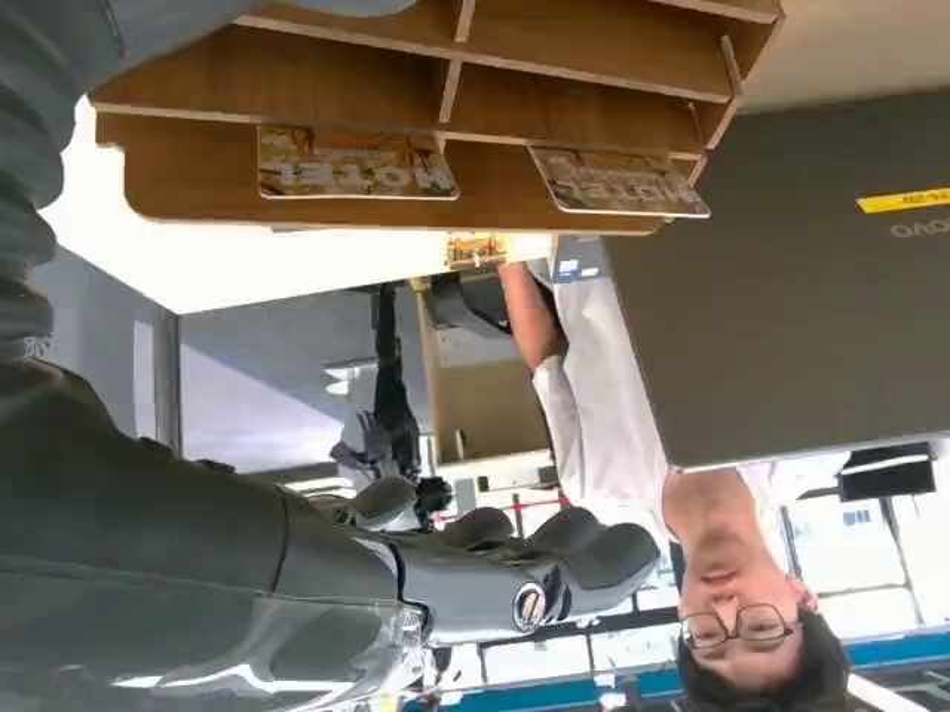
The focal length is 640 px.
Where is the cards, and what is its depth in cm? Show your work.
Position in the image: (356, 160)
Opposite edges: (257, 160), (447, 162)
Size in pixels = √((447 - 257)² + (162 - 160)²) = 190 px
Physical size ≈ 5.6 cm
Depth = focal length · physical size / size in pixels = 640 · 5.6 / 190 = 18.9 cm
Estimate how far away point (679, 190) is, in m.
0.218
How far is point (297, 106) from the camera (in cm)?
19.2
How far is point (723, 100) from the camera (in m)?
0.221
